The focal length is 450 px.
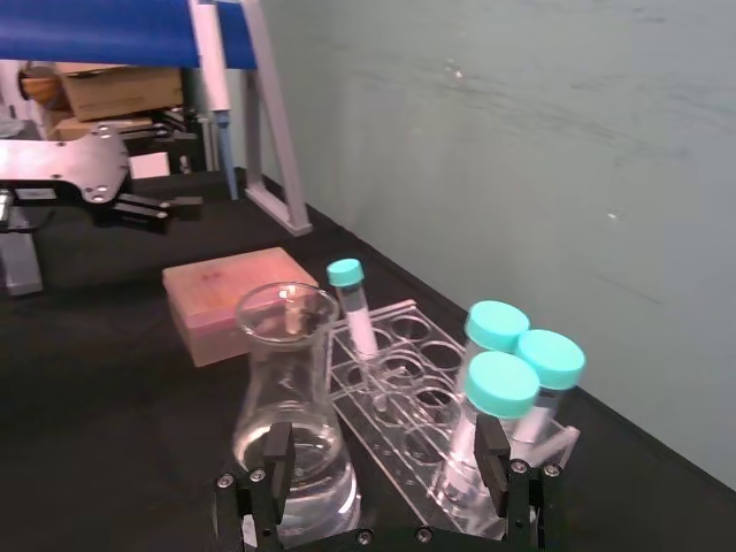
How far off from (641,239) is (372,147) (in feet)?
1.815

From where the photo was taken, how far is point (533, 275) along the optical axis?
0.728m

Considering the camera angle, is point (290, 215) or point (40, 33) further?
point (290, 215)

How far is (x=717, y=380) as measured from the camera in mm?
556

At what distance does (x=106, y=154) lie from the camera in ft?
1.083

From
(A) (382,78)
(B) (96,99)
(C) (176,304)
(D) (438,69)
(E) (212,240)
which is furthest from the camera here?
(B) (96,99)

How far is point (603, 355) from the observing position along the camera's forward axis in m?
0.671

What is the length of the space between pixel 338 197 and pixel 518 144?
51.0 centimetres

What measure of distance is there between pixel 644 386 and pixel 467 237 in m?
0.359

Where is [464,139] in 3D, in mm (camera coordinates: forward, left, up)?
(763, -165, 232)

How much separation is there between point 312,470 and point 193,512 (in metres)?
0.098

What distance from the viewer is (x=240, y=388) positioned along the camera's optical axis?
0.364 metres

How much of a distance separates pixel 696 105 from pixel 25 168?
639mm

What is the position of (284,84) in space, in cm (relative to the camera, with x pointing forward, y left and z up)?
(114.9, 20.7, 49.1)

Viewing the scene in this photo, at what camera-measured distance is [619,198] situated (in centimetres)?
58.9

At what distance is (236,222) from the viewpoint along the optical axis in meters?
0.628

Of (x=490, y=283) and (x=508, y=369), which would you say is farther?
(x=490, y=283)

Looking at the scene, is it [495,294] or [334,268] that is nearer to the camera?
[334,268]

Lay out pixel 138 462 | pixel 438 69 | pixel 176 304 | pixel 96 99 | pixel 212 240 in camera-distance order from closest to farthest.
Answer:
pixel 138 462
pixel 176 304
pixel 212 240
pixel 438 69
pixel 96 99

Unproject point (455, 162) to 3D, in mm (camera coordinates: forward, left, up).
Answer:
(790, -157, 200)

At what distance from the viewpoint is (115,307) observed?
0.436m

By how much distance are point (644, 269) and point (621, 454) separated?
34.0 centimetres

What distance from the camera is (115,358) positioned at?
37.7cm
